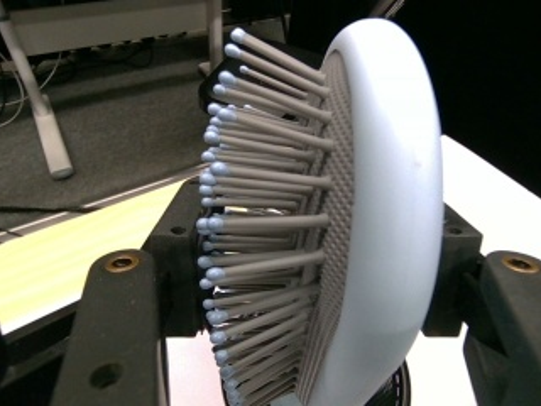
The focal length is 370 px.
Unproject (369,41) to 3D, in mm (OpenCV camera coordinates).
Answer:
(20, -32, 72)

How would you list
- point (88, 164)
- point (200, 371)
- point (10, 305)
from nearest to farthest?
1. point (200, 371)
2. point (10, 305)
3. point (88, 164)

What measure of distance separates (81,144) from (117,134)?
12.9 cm

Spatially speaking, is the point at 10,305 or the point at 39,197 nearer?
the point at 10,305

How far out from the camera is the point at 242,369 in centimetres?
8.4

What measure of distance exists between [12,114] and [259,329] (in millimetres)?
1679

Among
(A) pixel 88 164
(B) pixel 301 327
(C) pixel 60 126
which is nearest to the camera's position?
(B) pixel 301 327

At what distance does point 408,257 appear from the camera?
61 mm

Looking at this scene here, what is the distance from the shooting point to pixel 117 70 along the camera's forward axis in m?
1.71

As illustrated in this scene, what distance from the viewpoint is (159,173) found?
1286 mm

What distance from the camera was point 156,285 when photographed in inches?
2.76

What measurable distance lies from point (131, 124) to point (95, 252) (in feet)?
4.03

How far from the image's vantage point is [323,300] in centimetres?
7.6

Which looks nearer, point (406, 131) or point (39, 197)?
point (406, 131)

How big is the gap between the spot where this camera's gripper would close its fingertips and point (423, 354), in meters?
0.23

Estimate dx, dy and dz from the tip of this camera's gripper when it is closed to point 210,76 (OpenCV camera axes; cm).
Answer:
(-16.7, -32.9, 84.3)

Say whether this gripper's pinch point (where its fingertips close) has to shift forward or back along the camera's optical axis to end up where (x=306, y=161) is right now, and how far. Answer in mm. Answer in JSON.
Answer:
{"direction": "back", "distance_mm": 28}

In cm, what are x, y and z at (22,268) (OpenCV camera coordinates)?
(-21.9, 5.8, 32.6)

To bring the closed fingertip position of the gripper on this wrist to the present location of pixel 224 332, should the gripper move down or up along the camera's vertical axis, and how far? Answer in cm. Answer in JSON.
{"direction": "down", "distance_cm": 2.6}

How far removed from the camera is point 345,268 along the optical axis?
0.07 metres

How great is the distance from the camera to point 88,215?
37.4 cm

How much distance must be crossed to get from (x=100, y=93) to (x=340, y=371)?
5.731ft

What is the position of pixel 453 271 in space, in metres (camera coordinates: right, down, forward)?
(0.043, 0.016, 0.084)

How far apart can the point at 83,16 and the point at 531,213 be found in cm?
145.9

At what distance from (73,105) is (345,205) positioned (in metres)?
1.70

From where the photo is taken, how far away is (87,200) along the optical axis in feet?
3.86

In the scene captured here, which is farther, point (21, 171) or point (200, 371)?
point (21, 171)
